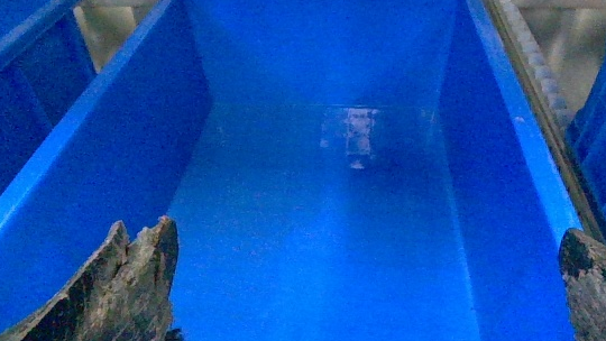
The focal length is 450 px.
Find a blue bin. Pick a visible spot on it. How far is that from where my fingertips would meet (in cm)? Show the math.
Where the fingertips would meet: at (367, 238), depth ~ 10.0 cm
Blue bin: at (336, 138), depth ~ 59.9 cm
Ahead = object depth - fingertip depth = 59.9 - 10.0 = 49.9 cm
Right of the fingertips ~ -0.3 cm
Down from the fingertips ~ -2.2 cm
Distance = sqrt(ahead**2 + right**2 + down**2) = sqrt(49.9**2 + (-0.3)**2 + (-2.2)**2) = 49.9 cm
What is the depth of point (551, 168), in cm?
29.5
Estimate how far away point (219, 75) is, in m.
0.62
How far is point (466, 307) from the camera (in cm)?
40.6
